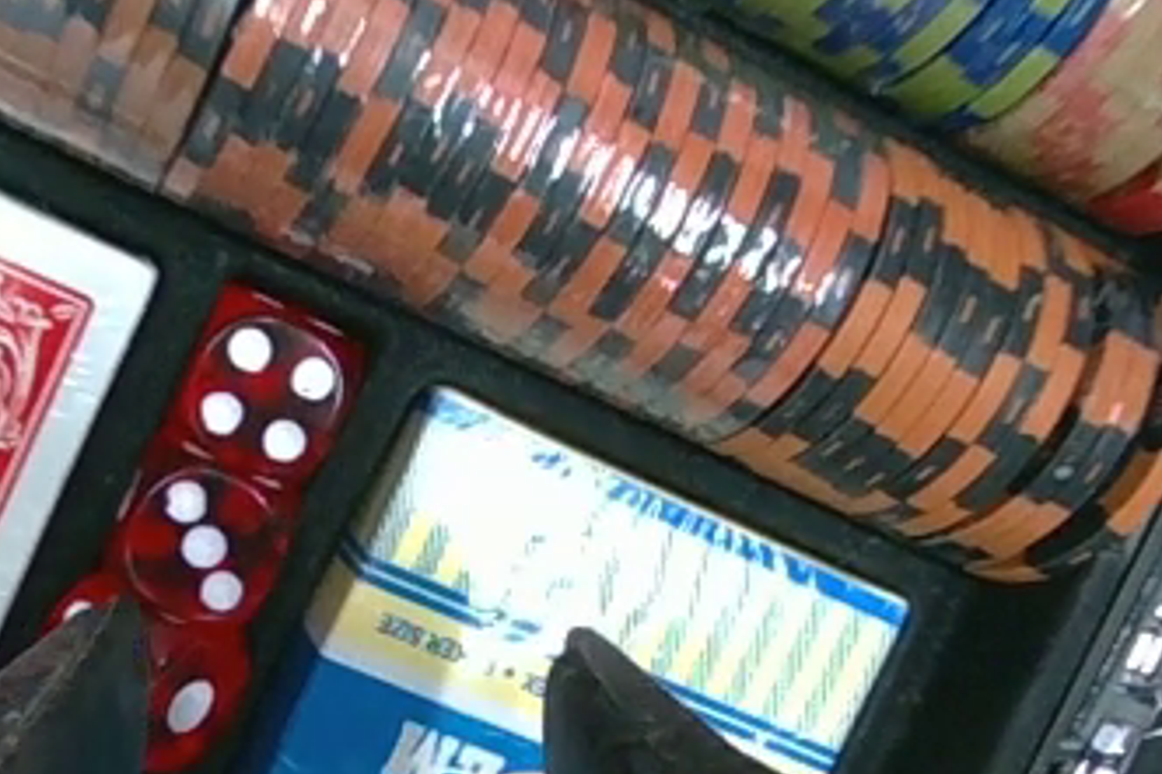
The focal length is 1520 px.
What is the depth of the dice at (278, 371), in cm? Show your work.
Real span ~ 1.8 cm
Edge pixels: (231, 466), (305, 319)
Span in the image = sqrt((305 - 231)**2 + (466 - 319)**2) = 165 px
Distance = focal length * real span / span in the image = 1520 * 1.8 / 165 = 16.6 cm
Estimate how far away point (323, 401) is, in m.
0.165
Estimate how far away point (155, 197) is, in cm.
16.0
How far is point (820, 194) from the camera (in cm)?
15.1
